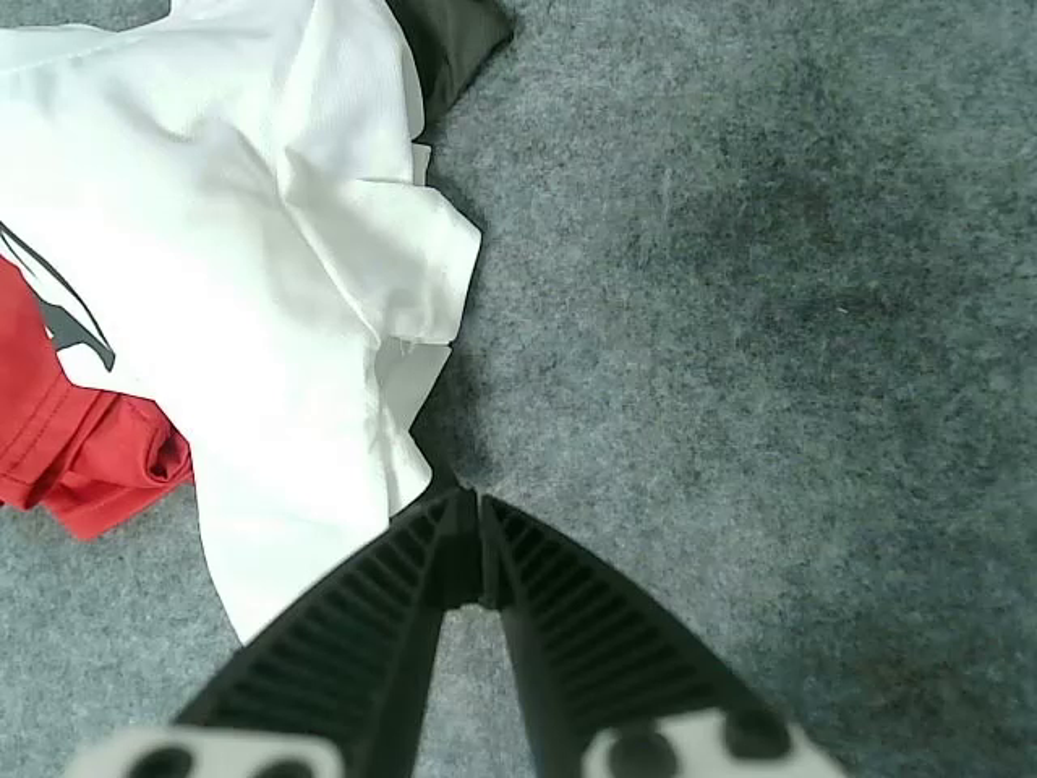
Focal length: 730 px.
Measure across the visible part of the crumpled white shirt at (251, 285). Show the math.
True size: about 14.8 cm
Edge pixels: (60, 359), (453, 208)
Apparent size = sqrt((453 - 60)^2 + (359 - 208)^2) = 421 px
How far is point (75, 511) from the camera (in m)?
0.297
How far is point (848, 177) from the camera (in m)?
0.250
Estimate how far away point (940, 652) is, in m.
0.244
